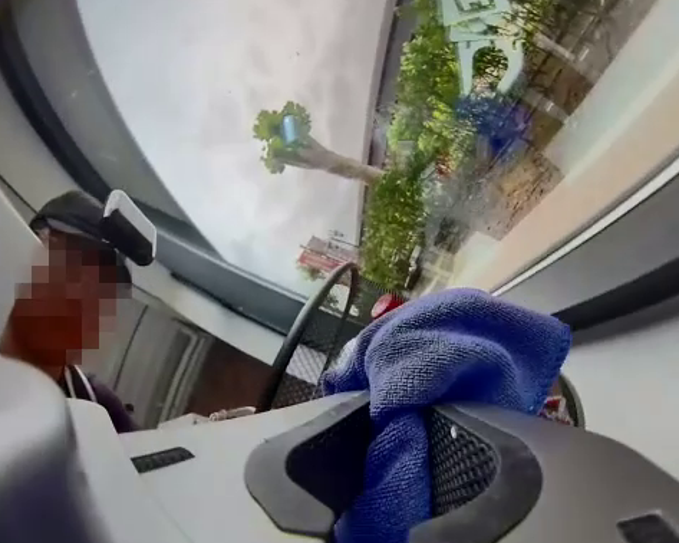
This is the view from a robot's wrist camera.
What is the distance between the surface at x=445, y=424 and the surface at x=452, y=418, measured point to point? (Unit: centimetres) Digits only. 0.6
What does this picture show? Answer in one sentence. A tilted wide-angle view shows a blue cloth bunched in a grey gripper, with a black mesh container behind it, a person in a dark cap to the left, and a large window looking out on greenery.
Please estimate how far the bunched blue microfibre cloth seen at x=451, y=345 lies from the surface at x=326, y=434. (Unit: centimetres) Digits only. 5.9
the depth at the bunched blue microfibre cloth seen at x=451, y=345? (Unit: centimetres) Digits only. 7.8
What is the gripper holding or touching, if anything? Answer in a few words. A blue cloth
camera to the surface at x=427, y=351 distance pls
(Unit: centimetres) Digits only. 8.2
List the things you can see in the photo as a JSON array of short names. ["blue cloth", "grey gripper", "black mesh container", "small red object", "person wearing a dark cap", "window", "tree", "green plants"]
